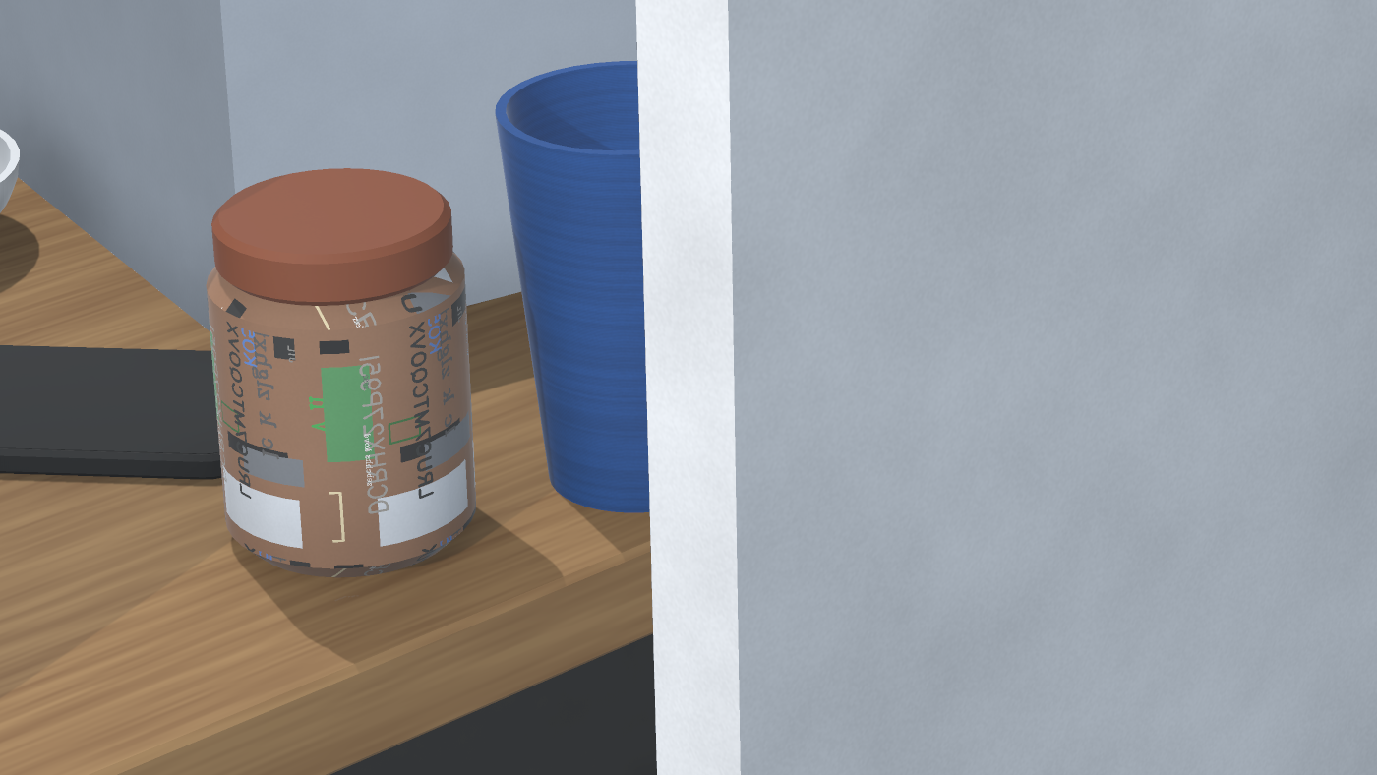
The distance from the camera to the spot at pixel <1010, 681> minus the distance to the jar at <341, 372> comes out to -389 mm.
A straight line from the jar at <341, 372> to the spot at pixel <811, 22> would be 483 mm long.
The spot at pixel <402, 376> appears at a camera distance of 998 mm.
